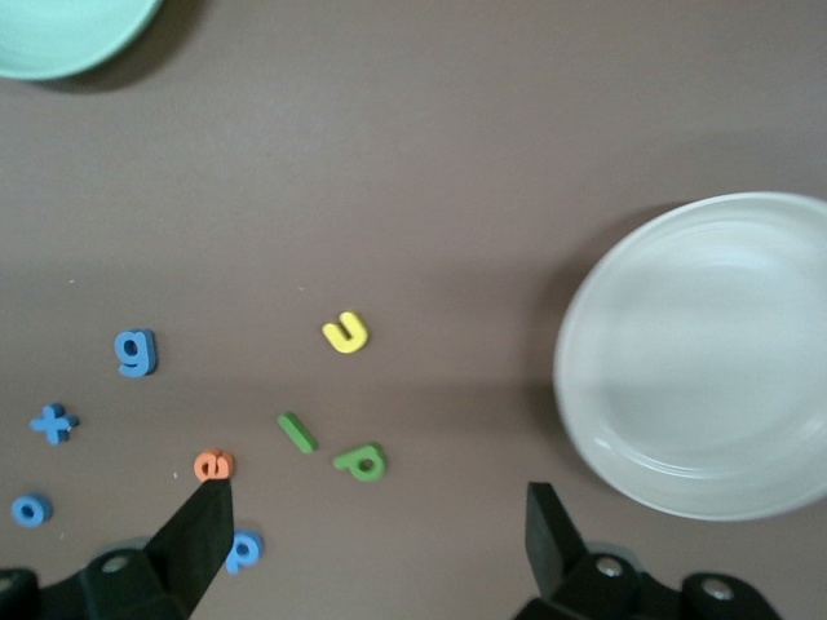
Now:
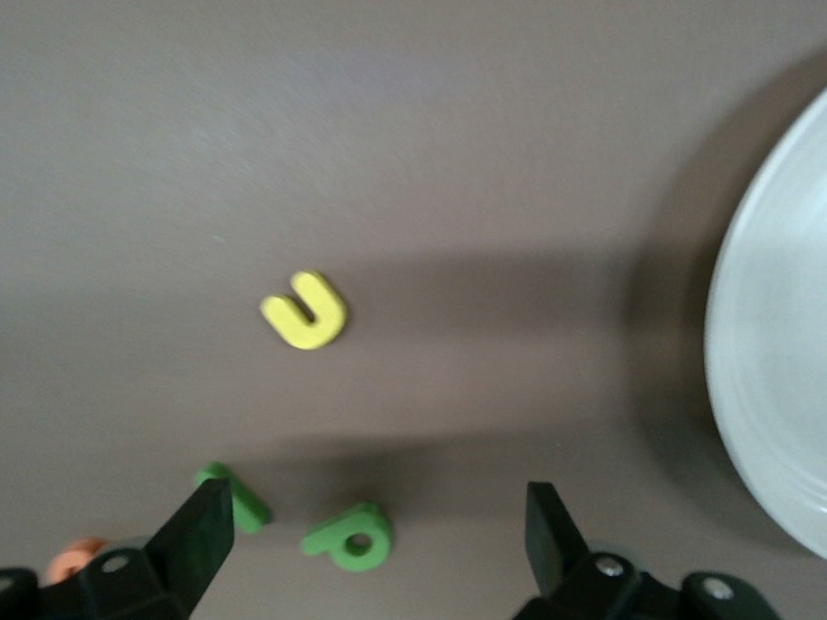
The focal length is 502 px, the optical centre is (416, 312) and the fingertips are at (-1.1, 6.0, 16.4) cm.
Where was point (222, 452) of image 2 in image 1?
[293, 406]
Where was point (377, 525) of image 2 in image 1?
[378, 454]
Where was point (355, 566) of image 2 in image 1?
[365, 477]
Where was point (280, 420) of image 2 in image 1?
[327, 391]
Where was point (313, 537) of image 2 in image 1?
[340, 459]
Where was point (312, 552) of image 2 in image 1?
[339, 466]
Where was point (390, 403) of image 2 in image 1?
[390, 385]
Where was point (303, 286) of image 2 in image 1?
[345, 319]
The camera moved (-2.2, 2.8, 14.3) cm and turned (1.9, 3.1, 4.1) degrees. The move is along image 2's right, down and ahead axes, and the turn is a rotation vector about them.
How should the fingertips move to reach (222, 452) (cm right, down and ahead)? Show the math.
In image 1: (293, 406)
Lens distortion: small
Without the rotation = (293, 406) rotated by (-1.9, -3.1, -4.1) degrees = (271, 435)
Disparity in x = 271 - 222 = 49 px
Pixels from centre = 271 - 416 = -145 px
Depth = (focal length * move right - pixels from centre * move ahead) / disparity = (502 * (-2.2) - (-145) * 14.3) / 49 = (-1104.4 - (-2073.5)) / 49 = 969.1 / 49 = 19.8 cm
Right of the camera = (x - centre x) * depth / focal length = (222 - 416) * 19.8 / 502 = -7.7 cm
Down from the camera = (y - centre y) * depth / focal length = (452 - 312) * 19.8 / 502 = 5.5 cm
Offset = (right, down, depth) - fingertips = (-7.7, 5.5, 19.8) - (-1.1, 6.0, 16.4) = (-6.6, -0.5, 3.4) cm
Between the fingers? no
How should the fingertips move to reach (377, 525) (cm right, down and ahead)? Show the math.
In image 1: (378, 454)
Lens distortion: small
Without the rotation = (378, 454) rotated by (-1.9, -3.1, -4.1) degrees = (361, 476)
Disparity in y = 476 - 525 = -49 px
Pixels from centre = 476 - 312 = 164 px
Depth = (focal length * move down - pixels from centre * move ahead) / disparity = (502 * 2.8 - 164 * 14.3) / (-49) = (1405.6 - 2345.2) / (-49) = -939.6 / (-49) = 19.2 cm
Right of the camera = (x - centre x) * depth / focal length = (377 - 416) * 19.2 / 502 = -1.5 cm
Down from the camera = (y - centre y) * depth / focal length = (525 - 312) * 19.2 / 502 = 8.1 cm
Offset = (right, down, depth) - fingertips = (-1.5, 8.1, 19.2) - (-1.1, 6.0, 16.4) = (-0.4, 2.1, 2.8) cm
Between the fingers? no
